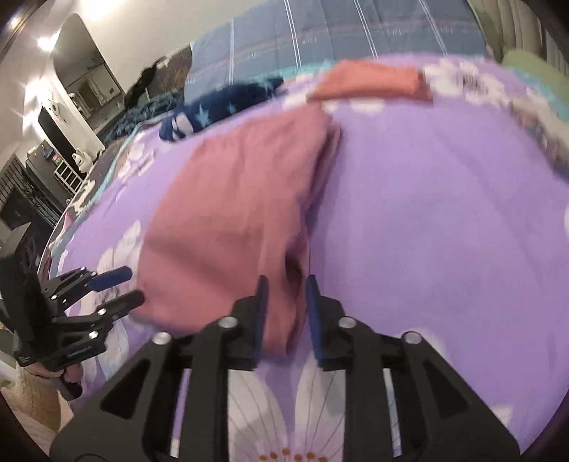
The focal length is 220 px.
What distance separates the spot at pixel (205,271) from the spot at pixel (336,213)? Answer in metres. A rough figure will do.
Measured in 3D, the distance from the spot at pixel (205,271) to the spot at pixel (336,213) is 0.12 m.
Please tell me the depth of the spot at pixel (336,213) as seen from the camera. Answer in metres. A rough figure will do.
The distance between the lens and the spot at pixel (336,213) is 0.17 m.
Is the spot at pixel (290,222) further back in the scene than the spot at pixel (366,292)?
yes
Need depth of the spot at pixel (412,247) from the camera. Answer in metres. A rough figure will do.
The image puts the spot at pixel (412,247) at a depth of 0.12 m.
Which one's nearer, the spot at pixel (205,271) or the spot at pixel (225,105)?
In the comparison between the spot at pixel (205,271) and the spot at pixel (225,105), the closer to the camera is the spot at pixel (205,271).
